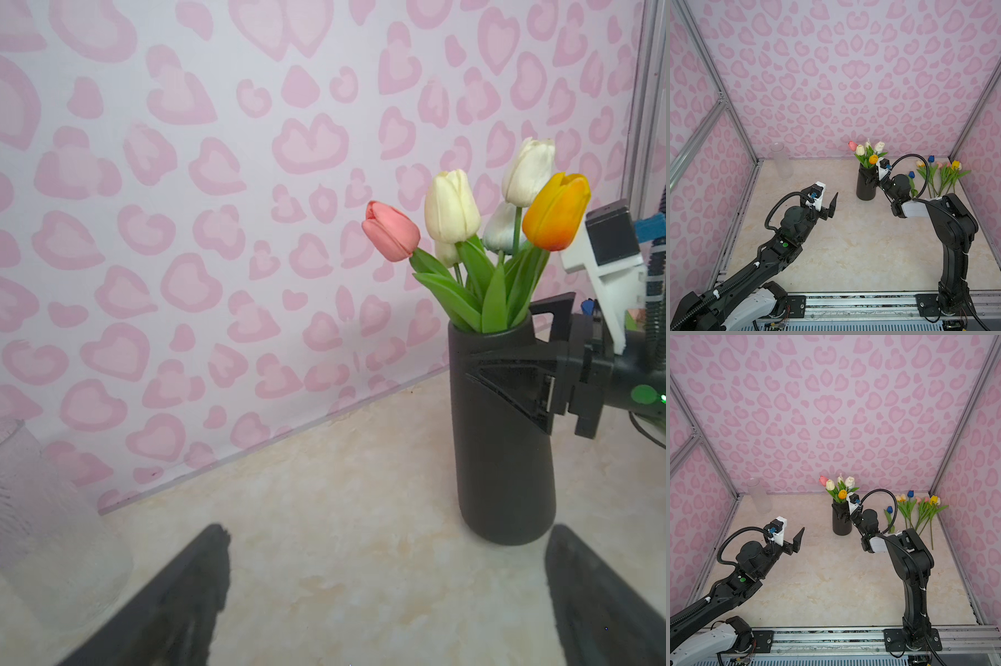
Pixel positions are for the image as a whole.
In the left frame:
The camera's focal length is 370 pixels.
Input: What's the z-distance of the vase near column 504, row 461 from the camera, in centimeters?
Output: 30.4 cm
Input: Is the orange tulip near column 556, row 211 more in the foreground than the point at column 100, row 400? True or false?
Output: true
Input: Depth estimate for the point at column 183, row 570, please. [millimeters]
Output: 82 mm
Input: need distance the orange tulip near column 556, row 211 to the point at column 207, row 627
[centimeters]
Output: 24.0 cm
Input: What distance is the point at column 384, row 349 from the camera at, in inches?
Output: 24.7 in
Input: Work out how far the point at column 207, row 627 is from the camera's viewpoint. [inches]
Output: 3.5 in
